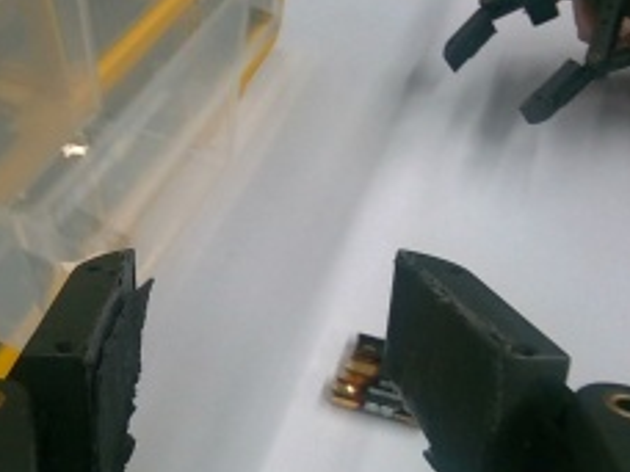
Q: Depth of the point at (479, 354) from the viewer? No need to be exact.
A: 80 millimeters
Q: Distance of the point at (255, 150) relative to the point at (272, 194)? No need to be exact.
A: 45 millimeters
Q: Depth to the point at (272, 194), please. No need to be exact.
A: 408 millimeters
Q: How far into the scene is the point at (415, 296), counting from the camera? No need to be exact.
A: 97 millimeters
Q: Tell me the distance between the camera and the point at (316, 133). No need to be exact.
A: 452 millimeters
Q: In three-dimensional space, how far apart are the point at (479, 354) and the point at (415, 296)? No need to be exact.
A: 18 millimeters
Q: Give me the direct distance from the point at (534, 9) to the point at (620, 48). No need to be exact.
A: 78 millimeters
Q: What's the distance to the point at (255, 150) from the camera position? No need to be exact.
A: 434 millimeters
